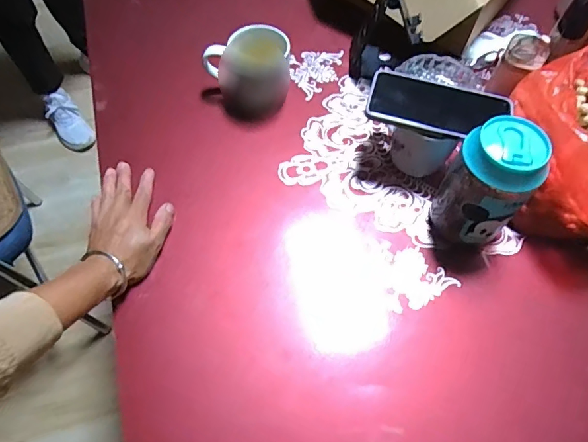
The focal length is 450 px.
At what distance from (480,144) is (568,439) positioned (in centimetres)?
29.6

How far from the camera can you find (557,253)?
1.714ft

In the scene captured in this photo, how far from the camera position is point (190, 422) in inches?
16.79

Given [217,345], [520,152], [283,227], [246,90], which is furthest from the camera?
[246,90]

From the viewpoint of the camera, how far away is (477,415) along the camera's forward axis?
438mm

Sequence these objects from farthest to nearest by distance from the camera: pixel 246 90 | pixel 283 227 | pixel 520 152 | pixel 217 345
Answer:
pixel 246 90, pixel 283 227, pixel 217 345, pixel 520 152

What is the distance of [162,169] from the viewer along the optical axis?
1.872 feet

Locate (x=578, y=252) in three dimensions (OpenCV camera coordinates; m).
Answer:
(0.332, 0.037, 0.522)

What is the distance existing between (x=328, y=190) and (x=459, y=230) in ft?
0.531

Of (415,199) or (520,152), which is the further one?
(415,199)

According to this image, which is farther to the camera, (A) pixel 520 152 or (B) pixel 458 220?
(B) pixel 458 220

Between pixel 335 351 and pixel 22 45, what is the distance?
5.132ft

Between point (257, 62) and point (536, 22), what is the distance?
49.4 cm

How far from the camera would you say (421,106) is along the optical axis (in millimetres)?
513

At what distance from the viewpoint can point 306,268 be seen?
50.0cm

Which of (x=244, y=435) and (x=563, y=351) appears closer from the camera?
(x=244, y=435)

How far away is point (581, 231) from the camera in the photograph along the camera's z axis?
50.4 centimetres

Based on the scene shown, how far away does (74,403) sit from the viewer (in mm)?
1199

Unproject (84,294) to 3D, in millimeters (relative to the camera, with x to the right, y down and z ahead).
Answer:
(-197, 69, 421)

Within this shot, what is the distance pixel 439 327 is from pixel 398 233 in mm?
117

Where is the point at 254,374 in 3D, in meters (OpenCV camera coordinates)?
(-0.039, 0.154, 0.449)

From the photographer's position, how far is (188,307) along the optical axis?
0.480m

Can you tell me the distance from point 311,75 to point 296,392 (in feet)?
1.459
